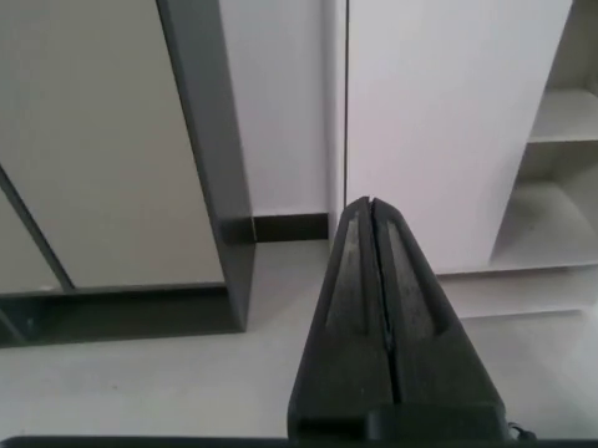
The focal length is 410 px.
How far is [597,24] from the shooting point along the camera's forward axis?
44.8cm

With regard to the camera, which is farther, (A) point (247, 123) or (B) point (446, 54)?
(A) point (247, 123)

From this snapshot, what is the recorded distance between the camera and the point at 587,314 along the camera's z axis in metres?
0.510

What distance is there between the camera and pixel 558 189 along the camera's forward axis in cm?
54.9

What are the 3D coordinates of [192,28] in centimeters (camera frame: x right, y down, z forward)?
(-8.8, -16.4, 34.9)

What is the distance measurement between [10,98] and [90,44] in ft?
0.274

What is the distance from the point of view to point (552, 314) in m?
0.514

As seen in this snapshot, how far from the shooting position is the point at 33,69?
1.062ft

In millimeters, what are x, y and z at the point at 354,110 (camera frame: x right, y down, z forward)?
(46, -94, 334)

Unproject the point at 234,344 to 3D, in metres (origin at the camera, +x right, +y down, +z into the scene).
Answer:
(-0.078, 0.150, 0.514)

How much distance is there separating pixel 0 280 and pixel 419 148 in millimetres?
445

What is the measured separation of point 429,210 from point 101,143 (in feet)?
0.997

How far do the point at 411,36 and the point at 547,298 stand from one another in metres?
0.394

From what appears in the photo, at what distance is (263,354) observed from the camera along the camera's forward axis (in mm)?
499

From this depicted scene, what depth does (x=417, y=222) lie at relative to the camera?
0.410 meters

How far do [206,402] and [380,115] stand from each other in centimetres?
35.4

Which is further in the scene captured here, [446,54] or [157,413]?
[157,413]

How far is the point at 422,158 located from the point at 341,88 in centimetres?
10.1

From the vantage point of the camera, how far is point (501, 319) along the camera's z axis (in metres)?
0.516

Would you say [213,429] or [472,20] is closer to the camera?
[472,20]

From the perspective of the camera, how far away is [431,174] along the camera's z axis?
14.70 inches
